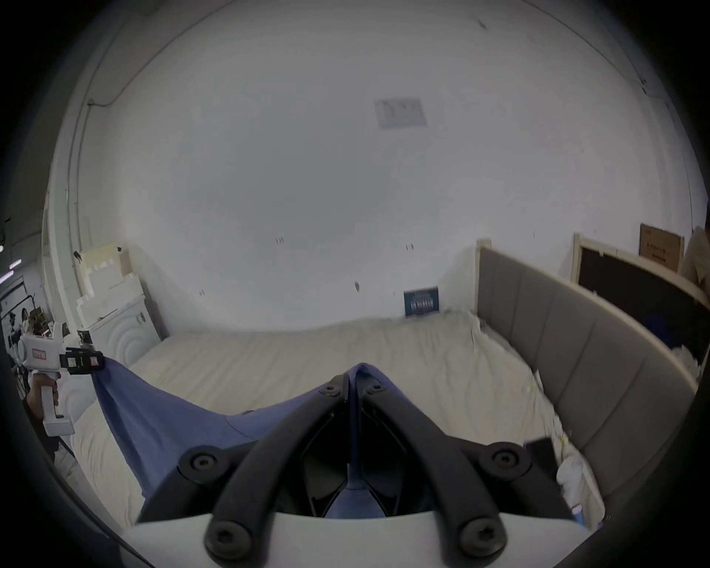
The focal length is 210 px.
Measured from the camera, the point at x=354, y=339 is 90cm away.
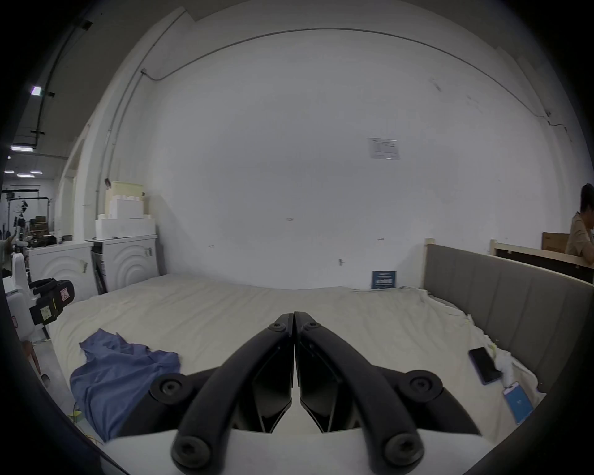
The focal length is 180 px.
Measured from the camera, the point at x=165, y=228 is 138cm away.
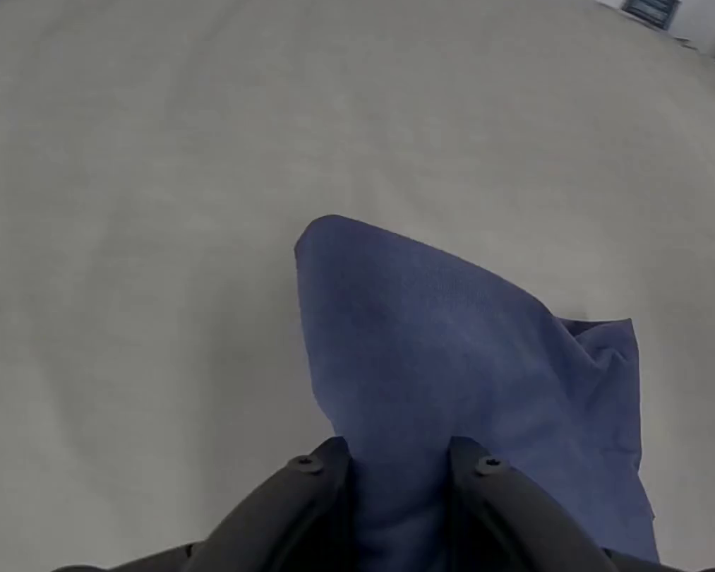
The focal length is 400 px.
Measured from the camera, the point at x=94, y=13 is 39cm away.
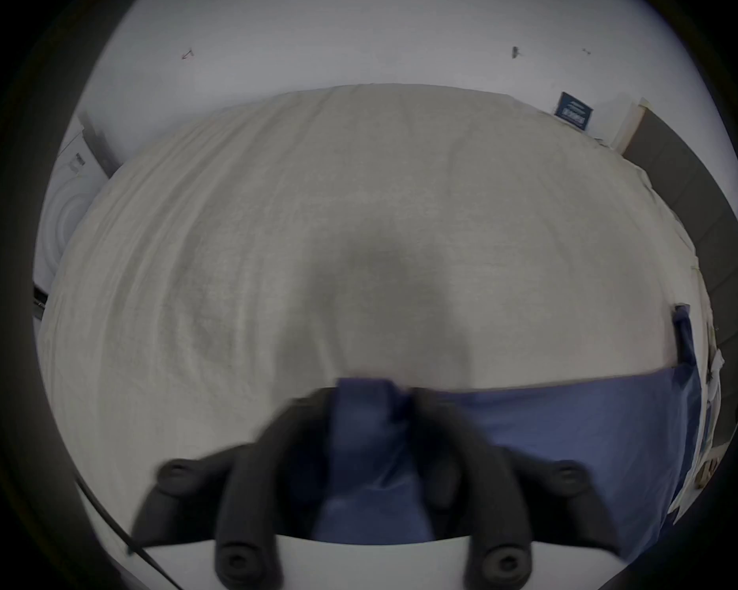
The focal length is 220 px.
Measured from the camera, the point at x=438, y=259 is 14cm away.
